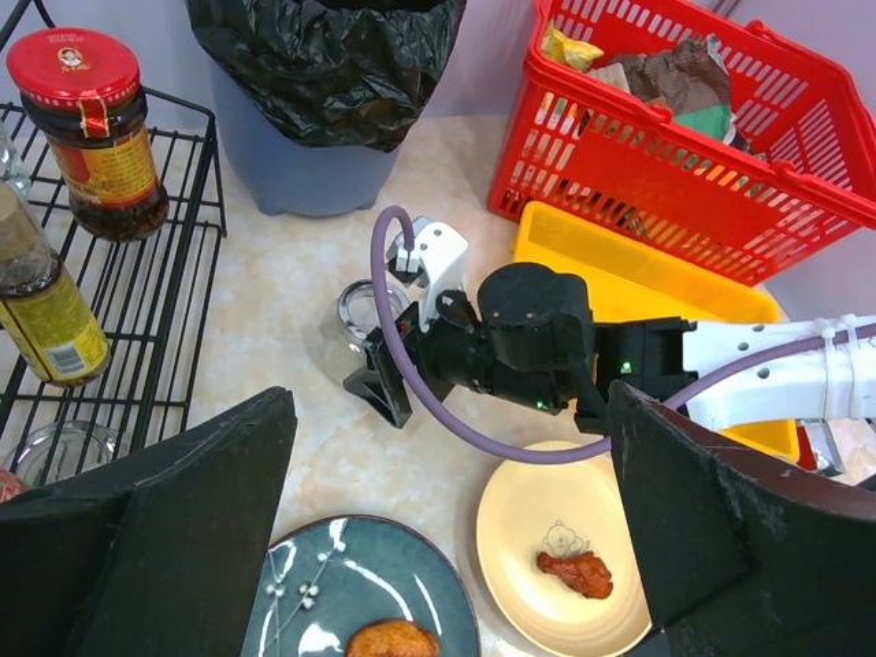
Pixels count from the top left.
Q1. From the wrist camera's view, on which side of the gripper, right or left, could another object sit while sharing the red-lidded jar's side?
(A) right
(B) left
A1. (B) left

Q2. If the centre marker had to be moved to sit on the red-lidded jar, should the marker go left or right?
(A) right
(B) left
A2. (B) left

